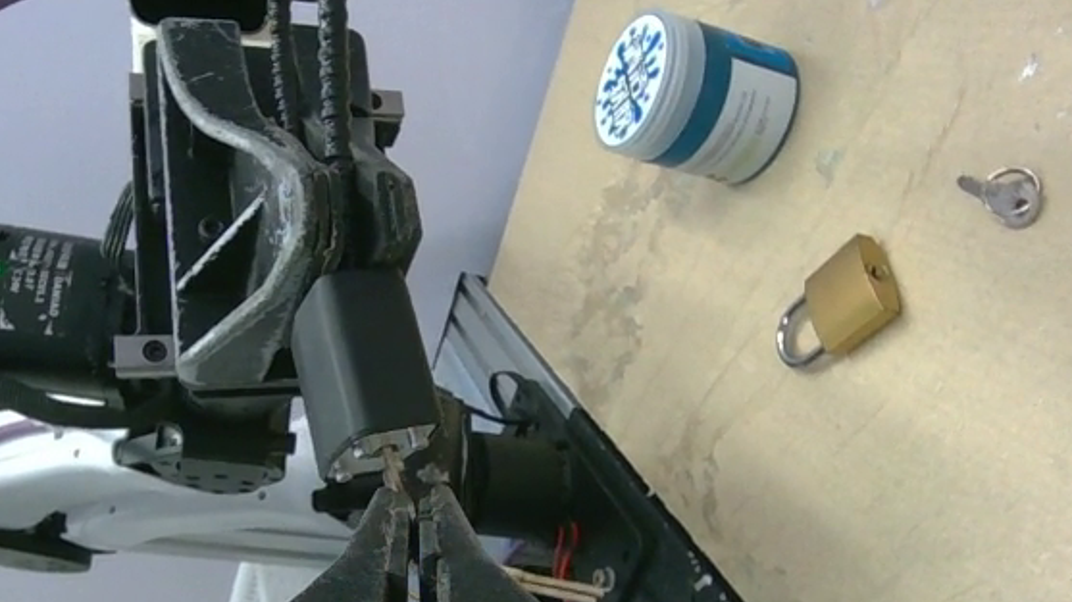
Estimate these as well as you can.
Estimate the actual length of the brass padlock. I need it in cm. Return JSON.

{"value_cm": 5.7}

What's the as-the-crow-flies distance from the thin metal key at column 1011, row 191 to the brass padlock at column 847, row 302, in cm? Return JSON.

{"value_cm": 6.3}

